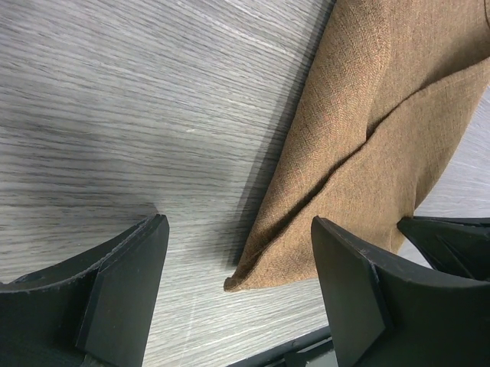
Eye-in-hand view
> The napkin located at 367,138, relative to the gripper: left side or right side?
right
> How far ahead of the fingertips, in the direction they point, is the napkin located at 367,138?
about 92 millimetres
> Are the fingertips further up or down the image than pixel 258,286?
up
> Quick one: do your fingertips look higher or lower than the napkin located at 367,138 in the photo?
lower
